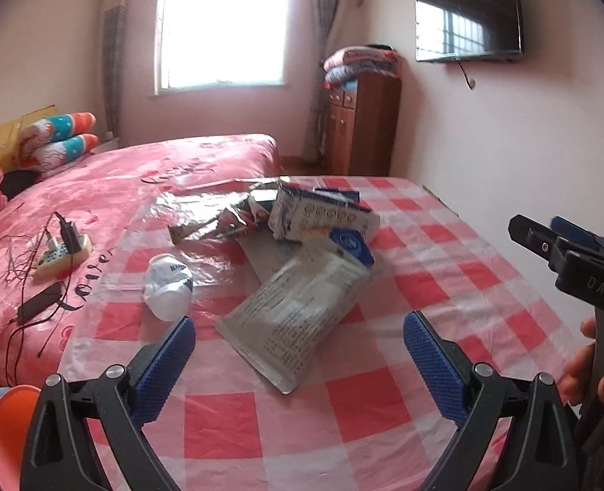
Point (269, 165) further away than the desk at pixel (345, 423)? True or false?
true
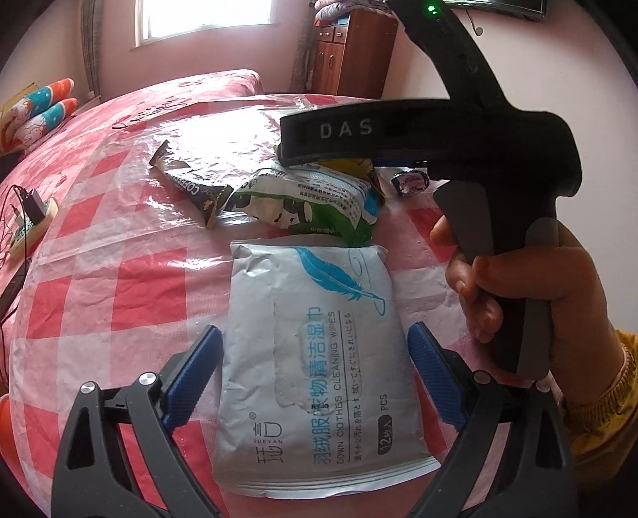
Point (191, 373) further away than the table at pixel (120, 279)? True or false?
false
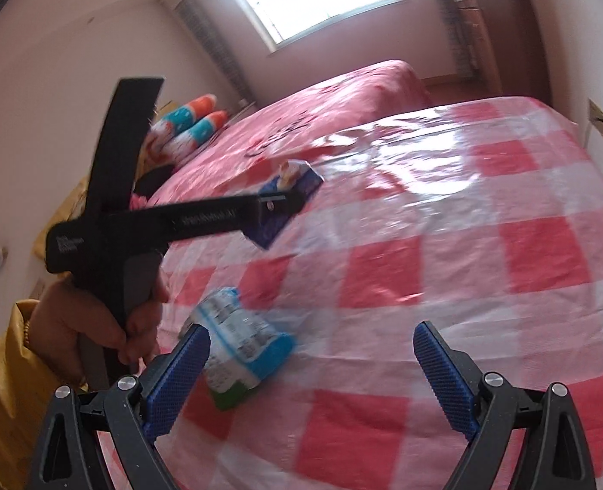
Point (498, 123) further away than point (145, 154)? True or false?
false
